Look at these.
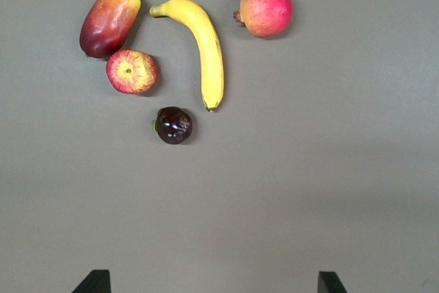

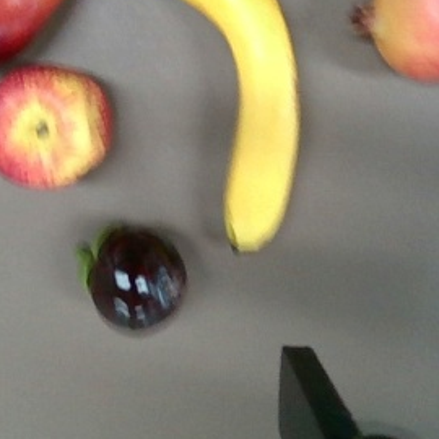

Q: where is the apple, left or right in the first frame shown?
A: Left
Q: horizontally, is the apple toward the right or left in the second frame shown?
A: Left
